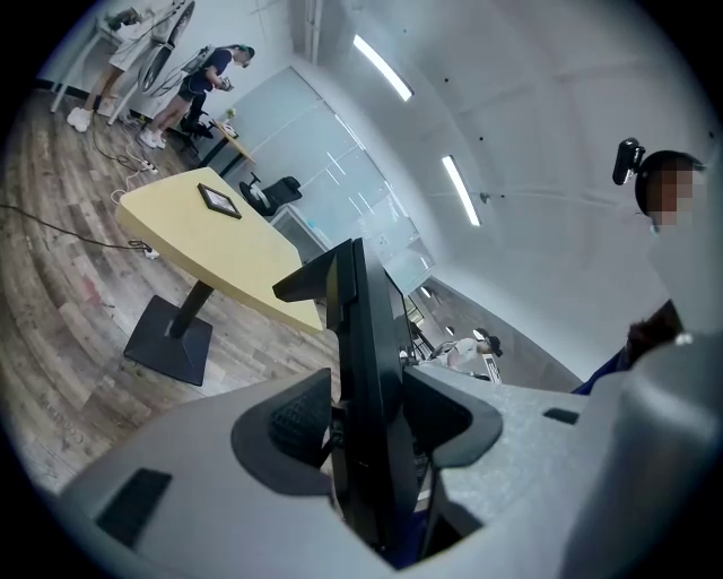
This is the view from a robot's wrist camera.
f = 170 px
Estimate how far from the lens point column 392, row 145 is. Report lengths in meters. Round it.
about 2.77 meters

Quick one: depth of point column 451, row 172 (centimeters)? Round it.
about 208 centimeters

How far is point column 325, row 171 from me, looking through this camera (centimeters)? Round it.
about 269 centimeters

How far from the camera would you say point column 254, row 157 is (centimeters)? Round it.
about 223 centimeters

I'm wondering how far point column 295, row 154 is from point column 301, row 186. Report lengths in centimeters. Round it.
about 59 centimeters

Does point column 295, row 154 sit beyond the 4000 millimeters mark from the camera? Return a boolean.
false

